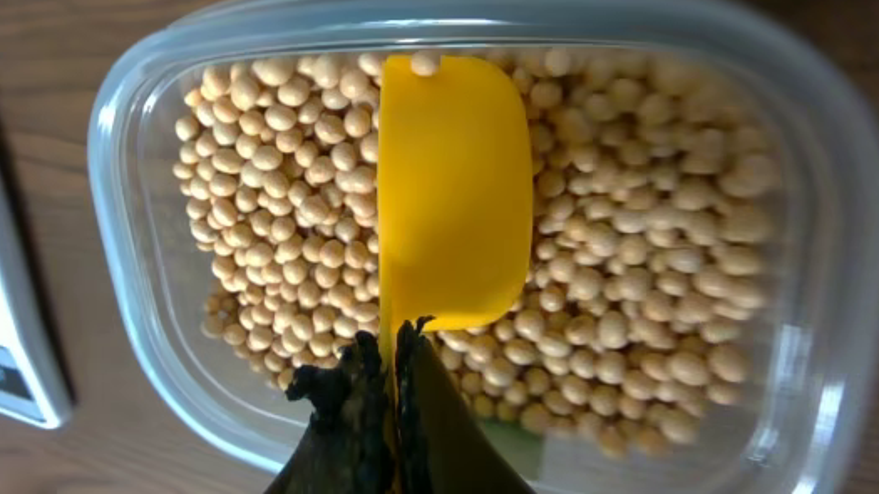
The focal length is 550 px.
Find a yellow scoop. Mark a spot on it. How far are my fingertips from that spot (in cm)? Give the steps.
Where the fingertips would meet: pixel (371, 389), depth ≈ 9.5 cm
Yellow scoop: pixel (454, 143), depth ≈ 10.8 cm
Forward = object depth − fingertip depth = 10.8 − 9.5 = 1.3 cm
Right of the fingertips ≈ 1.6 cm
Down from the fingertips ≈ -4.4 cm
Total distance = √(forward² + right² + down²) = √(1.3² + 1.6² + (-4.4)²) = 4.9 cm
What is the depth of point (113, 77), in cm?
12.6
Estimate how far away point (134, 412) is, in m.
0.293
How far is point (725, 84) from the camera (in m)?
0.093
